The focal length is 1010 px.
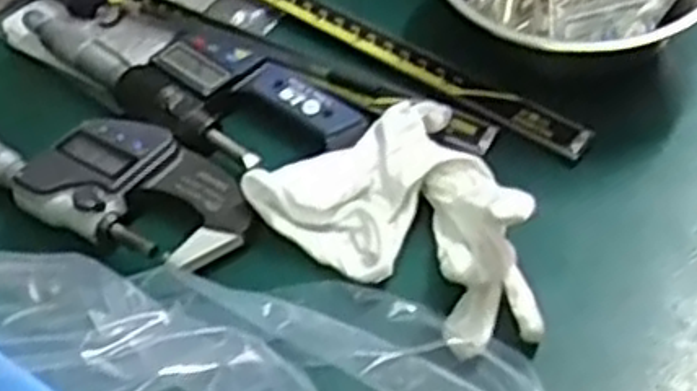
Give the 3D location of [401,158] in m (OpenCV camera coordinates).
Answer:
(0.021, -0.014, 0.398)

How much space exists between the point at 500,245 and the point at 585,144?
7.1 centimetres

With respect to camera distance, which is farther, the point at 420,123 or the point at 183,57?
the point at 183,57

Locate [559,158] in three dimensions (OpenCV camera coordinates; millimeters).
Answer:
(88, -15, 419)

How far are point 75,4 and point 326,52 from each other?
134 mm

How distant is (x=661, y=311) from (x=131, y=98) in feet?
0.795

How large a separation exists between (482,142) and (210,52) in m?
0.131

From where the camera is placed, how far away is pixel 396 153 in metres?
0.400

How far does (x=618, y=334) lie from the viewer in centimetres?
36.7

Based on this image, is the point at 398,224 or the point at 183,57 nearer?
the point at 398,224

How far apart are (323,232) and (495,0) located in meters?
0.130

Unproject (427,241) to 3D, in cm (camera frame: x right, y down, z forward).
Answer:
(3.1, 1.8, 39.9)

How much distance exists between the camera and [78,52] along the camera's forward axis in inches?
18.55

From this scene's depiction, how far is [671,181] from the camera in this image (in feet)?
1.317

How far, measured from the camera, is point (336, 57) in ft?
1.537

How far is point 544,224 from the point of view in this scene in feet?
1.322

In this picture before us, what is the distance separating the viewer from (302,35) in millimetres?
487

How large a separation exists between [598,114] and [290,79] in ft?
0.450

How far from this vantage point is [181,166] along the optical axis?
1.395 feet

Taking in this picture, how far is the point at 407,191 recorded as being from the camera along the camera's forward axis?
1.287ft
